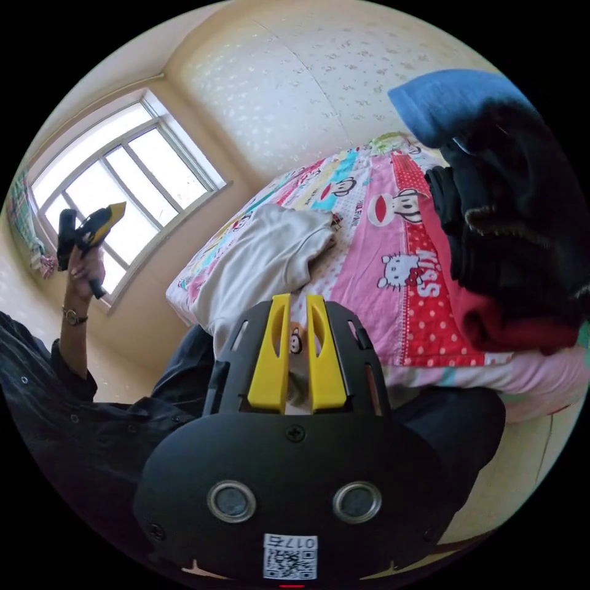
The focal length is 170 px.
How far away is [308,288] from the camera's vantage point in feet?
1.389

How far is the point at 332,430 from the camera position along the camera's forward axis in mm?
46

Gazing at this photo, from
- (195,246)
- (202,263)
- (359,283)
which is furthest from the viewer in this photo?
(195,246)

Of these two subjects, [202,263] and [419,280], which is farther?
[202,263]

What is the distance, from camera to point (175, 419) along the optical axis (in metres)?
0.325

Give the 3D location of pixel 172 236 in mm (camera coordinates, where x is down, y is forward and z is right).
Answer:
(-787, 1737, -1505)

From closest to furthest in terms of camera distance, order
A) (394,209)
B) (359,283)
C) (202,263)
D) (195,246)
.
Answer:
1. (359,283)
2. (394,209)
3. (202,263)
4. (195,246)

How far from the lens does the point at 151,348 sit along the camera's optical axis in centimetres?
165.2

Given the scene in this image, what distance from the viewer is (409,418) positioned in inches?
9.01

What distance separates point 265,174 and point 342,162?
152.8 cm

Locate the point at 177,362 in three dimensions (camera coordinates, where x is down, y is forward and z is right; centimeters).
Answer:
(22.5, 52.4, -42.8)

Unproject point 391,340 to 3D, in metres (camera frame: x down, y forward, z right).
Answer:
(0.067, 0.261, 0.165)

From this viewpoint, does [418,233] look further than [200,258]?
No

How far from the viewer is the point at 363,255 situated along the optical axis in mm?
397

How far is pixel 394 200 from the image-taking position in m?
0.498

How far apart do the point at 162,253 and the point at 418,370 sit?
2.401 metres

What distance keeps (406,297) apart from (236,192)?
2827 mm

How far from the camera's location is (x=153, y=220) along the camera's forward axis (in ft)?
5.422

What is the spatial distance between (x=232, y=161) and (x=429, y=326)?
10.684ft

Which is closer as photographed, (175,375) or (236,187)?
(175,375)

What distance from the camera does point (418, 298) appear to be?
0.262 metres

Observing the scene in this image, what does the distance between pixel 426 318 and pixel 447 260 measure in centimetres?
13.3

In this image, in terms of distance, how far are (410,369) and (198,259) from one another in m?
1.577
